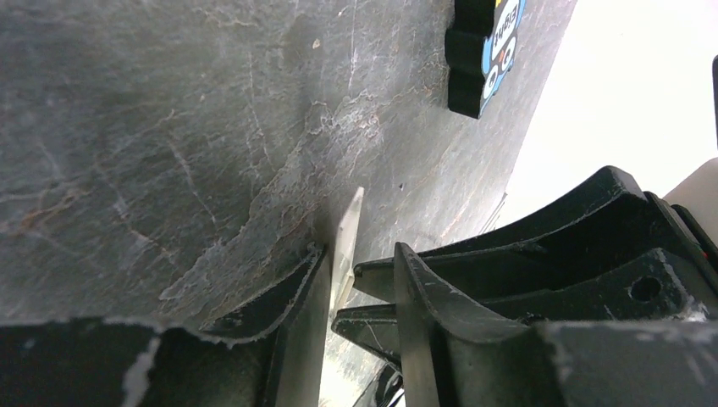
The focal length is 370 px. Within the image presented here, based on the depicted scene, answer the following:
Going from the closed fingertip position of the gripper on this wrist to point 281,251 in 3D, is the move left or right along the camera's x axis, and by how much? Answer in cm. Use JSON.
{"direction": "left", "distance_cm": 2.7}

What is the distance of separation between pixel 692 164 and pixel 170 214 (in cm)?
60.3

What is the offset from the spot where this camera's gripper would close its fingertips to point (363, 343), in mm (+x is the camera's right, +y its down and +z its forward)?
(1, 41, 7)

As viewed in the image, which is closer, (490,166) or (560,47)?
(490,166)

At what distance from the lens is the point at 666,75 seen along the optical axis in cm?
44.0

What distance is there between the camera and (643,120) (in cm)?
47.2

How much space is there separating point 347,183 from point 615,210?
0.322ft

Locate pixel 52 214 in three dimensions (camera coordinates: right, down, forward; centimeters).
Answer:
(-5.4, 0.2, 6.3)

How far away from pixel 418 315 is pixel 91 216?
7.0cm

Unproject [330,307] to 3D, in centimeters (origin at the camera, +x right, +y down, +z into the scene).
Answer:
(-1.6, 4.9, 17.5)

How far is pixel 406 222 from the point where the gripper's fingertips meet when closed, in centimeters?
8.3

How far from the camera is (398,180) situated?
18.8 cm

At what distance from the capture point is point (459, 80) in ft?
0.612

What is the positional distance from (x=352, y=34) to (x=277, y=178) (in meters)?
0.049

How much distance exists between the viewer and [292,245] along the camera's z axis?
0.428 feet

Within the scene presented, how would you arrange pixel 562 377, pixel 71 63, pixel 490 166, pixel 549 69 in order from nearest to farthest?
pixel 562 377 < pixel 71 63 < pixel 490 166 < pixel 549 69

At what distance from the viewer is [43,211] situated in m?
0.061

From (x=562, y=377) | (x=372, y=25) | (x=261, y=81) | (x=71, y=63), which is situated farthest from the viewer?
(x=372, y=25)

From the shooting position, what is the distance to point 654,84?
449 mm

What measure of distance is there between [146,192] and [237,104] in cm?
2.8

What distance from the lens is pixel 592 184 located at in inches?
5.50

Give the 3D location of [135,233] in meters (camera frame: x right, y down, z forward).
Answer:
(-0.049, 0.006, 0.077)

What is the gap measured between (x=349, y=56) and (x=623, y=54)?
492mm

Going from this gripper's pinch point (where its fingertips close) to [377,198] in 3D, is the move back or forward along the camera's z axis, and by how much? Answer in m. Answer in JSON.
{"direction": "forward", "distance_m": 0.026}

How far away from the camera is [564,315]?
0.111m

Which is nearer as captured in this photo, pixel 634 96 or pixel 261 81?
pixel 261 81
